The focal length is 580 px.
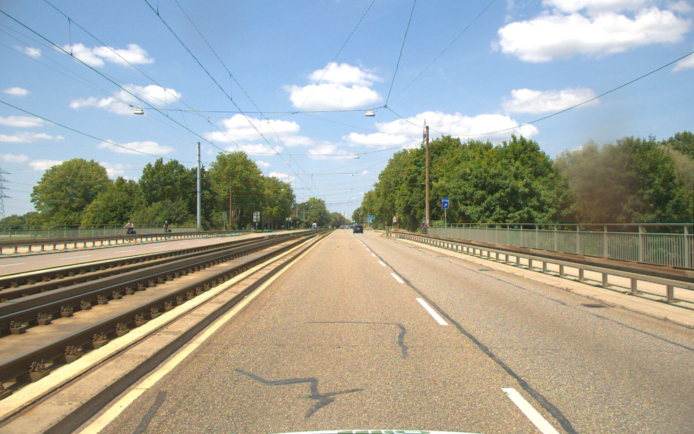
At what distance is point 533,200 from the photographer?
5152cm

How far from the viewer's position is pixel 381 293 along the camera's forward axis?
12286 mm

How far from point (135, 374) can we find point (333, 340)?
274cm

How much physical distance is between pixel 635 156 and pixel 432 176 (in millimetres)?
23252

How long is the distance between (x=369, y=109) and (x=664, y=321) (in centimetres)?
2681

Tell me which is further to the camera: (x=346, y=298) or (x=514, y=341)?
(x=346, y=298)

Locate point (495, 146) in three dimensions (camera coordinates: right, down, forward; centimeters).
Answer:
(1596, -717, 6528)

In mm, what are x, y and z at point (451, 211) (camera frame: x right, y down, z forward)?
(10888, -242, 64448)

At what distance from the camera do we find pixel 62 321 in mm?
9038

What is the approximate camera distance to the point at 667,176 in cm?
6566

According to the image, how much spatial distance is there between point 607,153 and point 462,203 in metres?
31.8

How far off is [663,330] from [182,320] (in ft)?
22.3

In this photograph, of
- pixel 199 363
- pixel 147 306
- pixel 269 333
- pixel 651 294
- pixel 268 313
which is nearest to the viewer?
pixel 199 363

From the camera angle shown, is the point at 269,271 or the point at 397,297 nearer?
the point at 397,297

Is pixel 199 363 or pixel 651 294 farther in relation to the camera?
pixel 651 294

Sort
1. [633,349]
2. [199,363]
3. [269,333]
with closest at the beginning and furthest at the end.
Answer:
[199,363] → [633,349] → [269,333]

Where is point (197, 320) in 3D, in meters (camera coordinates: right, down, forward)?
(-2.16, 1.42, 8.14)

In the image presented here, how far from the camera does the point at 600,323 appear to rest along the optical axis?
29.2ft

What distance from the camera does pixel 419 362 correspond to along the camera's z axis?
630cm

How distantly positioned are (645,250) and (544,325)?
11357 mm

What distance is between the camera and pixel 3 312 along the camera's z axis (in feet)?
29.0

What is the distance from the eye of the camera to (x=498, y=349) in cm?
695

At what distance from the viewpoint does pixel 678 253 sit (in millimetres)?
16255
